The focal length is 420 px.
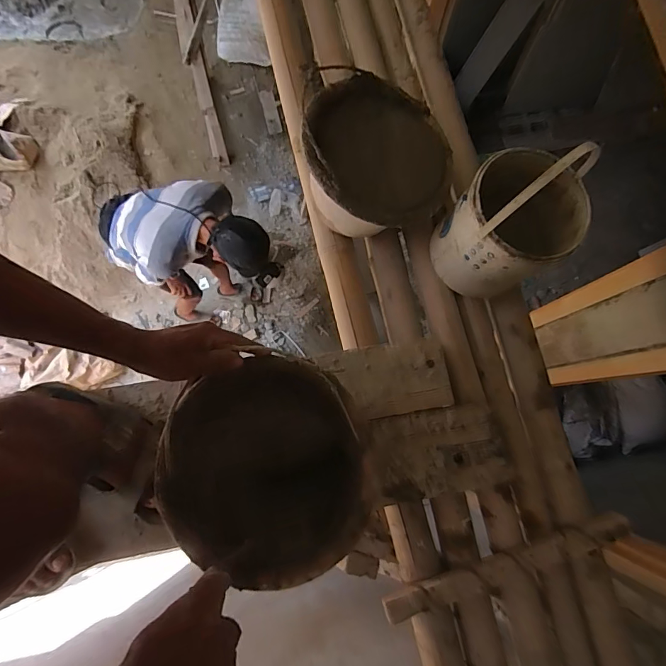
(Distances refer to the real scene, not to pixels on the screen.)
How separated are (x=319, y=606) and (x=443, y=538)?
0.816 meters

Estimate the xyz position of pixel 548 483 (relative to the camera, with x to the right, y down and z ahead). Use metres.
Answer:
(0.386, 0.270, 0.747)

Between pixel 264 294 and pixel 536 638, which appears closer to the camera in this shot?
pixel 536 638

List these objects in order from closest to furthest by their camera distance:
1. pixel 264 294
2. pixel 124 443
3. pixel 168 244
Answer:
pixel 124 443, pixel 168 244, pixel 264 294

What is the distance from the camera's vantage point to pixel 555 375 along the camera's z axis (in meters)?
1.120

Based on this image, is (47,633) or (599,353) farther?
(47,633)

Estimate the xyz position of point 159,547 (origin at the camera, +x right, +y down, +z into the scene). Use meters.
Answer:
(-0.250, 0.308, 0.600)

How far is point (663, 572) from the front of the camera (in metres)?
0.913

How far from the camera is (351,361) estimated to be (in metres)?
0.670

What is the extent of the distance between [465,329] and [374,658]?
33.53 inches

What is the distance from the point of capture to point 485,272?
0.671m

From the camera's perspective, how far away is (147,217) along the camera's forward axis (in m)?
1.511

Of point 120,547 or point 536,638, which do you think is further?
point 536,638

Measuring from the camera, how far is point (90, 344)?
1.372 feet

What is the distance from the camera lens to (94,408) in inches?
23.43

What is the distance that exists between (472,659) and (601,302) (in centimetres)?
75.1

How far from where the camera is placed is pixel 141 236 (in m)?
1.501

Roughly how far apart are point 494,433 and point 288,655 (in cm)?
87.0

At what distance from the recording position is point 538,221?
74.7 cm

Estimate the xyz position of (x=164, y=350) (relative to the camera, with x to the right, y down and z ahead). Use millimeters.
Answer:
(-178, 18, 441)

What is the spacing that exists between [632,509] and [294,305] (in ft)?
6.984

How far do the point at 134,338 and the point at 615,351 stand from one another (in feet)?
3.141

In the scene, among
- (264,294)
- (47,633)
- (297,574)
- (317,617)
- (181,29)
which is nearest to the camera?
(297,574)
